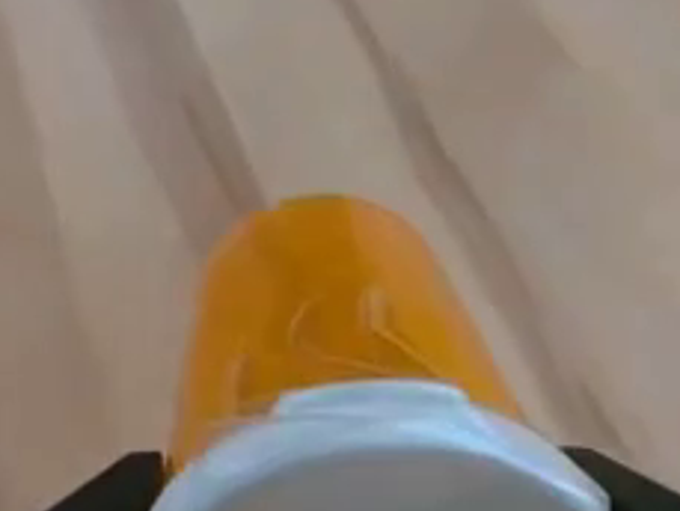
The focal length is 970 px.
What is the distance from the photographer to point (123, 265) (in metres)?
0.206

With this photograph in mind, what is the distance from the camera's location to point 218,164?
0.228m

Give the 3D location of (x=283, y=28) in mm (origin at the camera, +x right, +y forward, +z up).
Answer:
(-16, 262, 60)

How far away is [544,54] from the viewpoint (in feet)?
0.868

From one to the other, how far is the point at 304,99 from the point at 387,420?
174 millimetres

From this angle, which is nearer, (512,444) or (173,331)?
(512,444)

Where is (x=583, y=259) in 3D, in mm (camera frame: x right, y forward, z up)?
(54, 221, -1)

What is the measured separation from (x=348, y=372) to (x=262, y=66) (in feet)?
0.545

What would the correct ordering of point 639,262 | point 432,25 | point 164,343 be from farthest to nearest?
point 432,25, point 639,262, point 164,343

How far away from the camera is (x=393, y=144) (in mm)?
238

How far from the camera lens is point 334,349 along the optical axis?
4.01 inches

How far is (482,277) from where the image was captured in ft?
0.704

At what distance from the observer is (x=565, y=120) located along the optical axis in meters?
0.249

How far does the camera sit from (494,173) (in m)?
0.235

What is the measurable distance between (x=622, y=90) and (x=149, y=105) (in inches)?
4.77

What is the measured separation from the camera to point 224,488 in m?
0.078

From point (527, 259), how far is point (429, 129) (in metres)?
0.044

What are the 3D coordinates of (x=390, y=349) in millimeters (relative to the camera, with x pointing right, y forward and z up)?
(5, 101, -10)

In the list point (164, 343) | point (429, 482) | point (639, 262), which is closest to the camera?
point (429, 482)

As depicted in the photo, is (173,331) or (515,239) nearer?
(173,331)

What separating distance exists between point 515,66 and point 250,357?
0.578 ft

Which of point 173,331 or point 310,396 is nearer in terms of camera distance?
point 310,396

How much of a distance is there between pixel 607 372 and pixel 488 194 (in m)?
0.052
